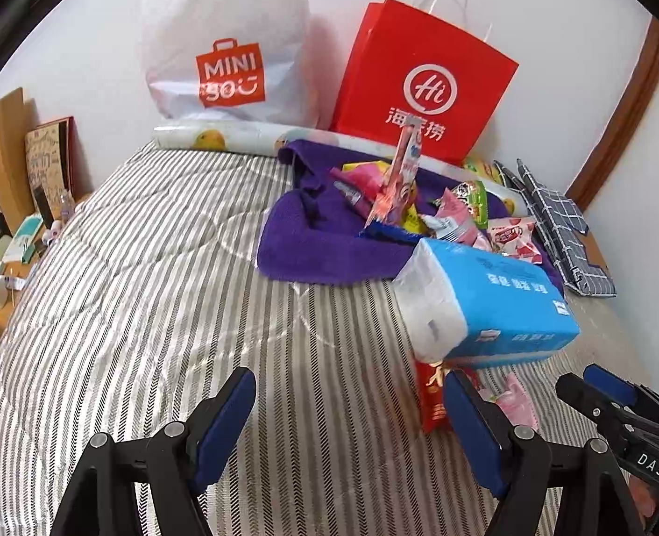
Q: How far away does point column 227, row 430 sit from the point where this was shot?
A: roughly 3.1 in
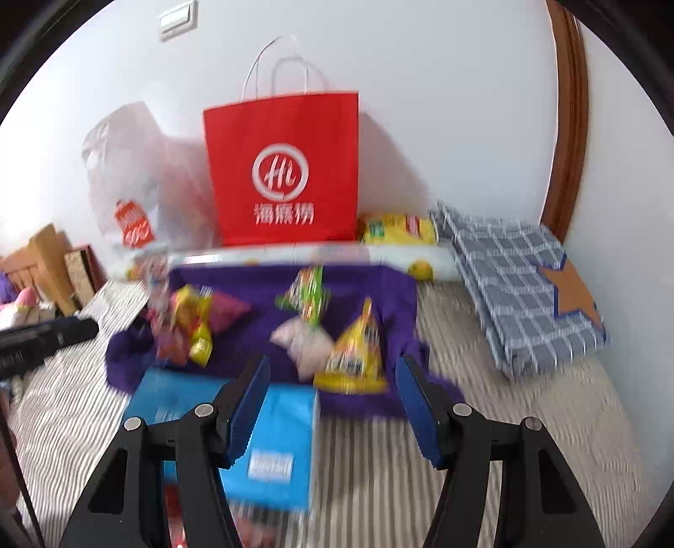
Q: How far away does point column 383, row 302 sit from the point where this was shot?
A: roughly 12.3 in
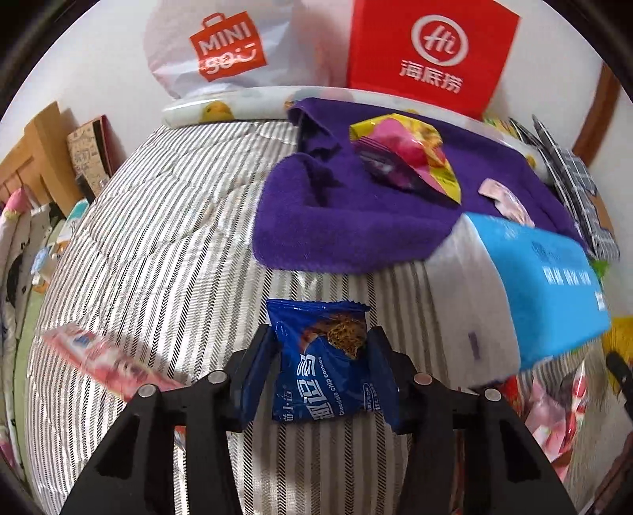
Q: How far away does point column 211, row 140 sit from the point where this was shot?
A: roughly 9.3 in
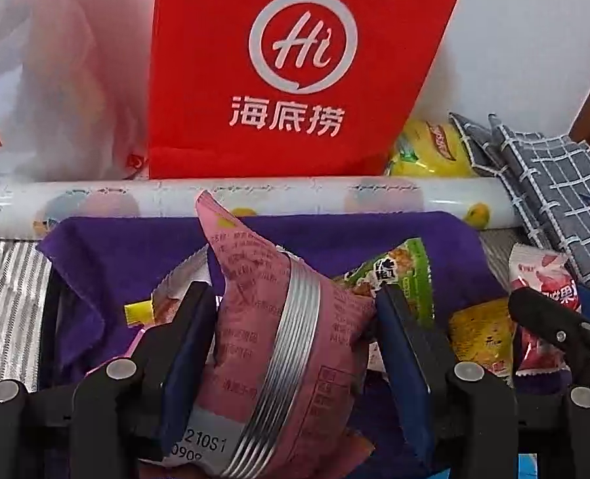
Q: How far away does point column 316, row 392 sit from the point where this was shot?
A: roughly 3.8 in
